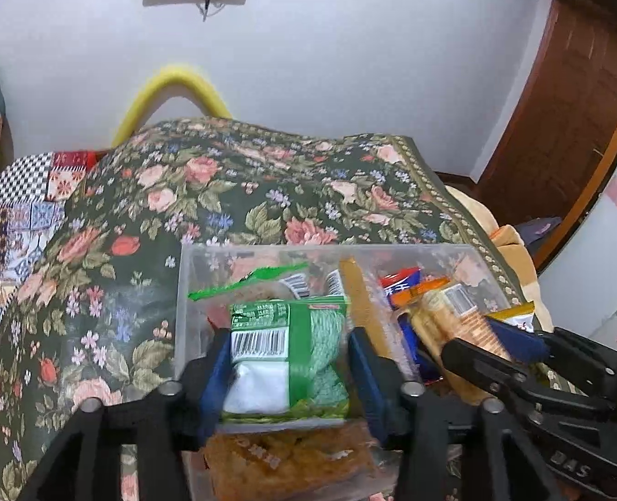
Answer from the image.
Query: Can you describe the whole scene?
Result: A black gripper holds a green and white packet at a clear plastic bin filled with assorted packaged items. The bin sits on a dark green floral cloth with pink roses. Behind it are a pale wall, a curved yellow object and a brown wooden door.
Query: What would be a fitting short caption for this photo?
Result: Gripper grasping a green packet
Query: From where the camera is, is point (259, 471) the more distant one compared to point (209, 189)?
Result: no
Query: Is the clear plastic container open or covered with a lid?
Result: Open, with no lid on
